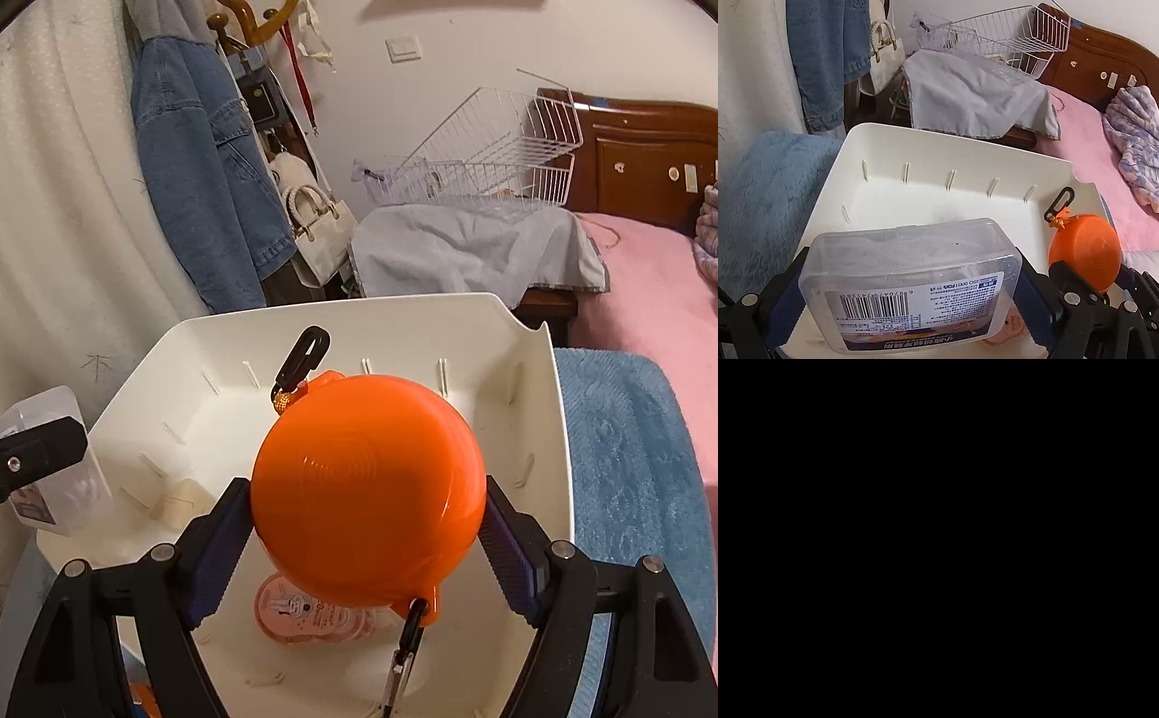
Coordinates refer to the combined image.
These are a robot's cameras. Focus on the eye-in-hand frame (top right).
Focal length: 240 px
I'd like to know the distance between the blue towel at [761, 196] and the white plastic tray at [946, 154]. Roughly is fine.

10 in

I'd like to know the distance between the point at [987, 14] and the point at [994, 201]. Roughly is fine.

37 in

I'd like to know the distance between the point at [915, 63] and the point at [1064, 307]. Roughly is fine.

31 in

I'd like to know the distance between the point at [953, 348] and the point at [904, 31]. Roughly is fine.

36 in

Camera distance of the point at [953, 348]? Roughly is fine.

8 in

